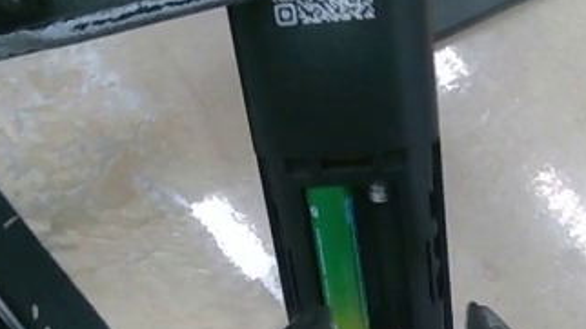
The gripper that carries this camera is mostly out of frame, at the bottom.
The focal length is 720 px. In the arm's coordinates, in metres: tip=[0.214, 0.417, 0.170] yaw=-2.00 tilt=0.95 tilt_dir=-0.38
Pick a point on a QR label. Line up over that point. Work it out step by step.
QR label: at (337, 0)
Going straight down, the gripper lands at: (402, 317)
Offset right in the image: about -0.009 m
Offset up in the image: about 0.060 m
Image right, in the arm's axes = (cos(yaw), sin(yaw)) = (cos(-2.00), sin(-2.00)) = (-0.416, -0.909)
Image up, in the arm's axes = (-sin(yaw), cos(yaw)) = (0.909, -0.416)
Move = offset right * image right + offset up * image up = -0.009 * (-0.416, -0.909) + 0.060 * (0.909, -0.416) = (0.058, -0.017) m
New position = tip + move = (0.214, 0.417) + (0.058, -0.017) = (0.272, 0.400) m
Length of the move = sqrt(0.058^2 + (-0.017)^2) = 0.060 m
Already lined up (within 0.02 m)? 0.060 >= 0.02, so no
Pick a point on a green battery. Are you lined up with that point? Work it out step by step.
Green battery: at (333, 206)
Going straight down, the gripper lands at: (402, 317)
Offset right in the image: about -0.013 m
Offset up in the image: about 0.025 m
Image right, in the arm's axes = (cos(yaw), sin(yaw)) = (cos(-2.00), sin(-2.00)) = (-0.416, -0.909)
Image up, in the arm's axes = (-sin(yaw), cos(yaw)) = (0.909, -0.416)
Move = offset right * image right + offset up * image up = -0.013 * (-0.416, -0.909) + 0.025 * (0.909, -0.416) = (0.028, 0.001) m
New position = tip + move = (0.214, 0.417) + (0.028, 0.001) = (0.242, 0.418) m
Length of the move = sqrt(0.028^2 + 0.001^2) = 0.028 m
Lined up (within 0.02 m)? 0.028 >= 0.02, so no
